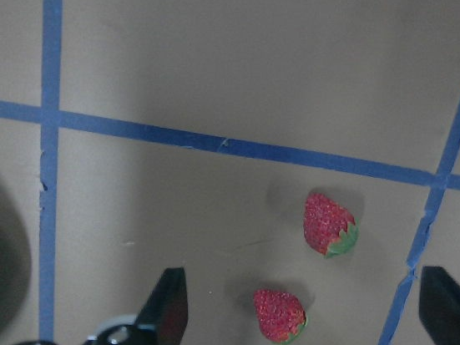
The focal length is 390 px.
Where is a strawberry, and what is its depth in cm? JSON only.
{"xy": [280, 314], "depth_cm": 24.5}
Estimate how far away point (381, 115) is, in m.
0.231
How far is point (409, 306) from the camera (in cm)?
27.6
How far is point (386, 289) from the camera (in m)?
0.271
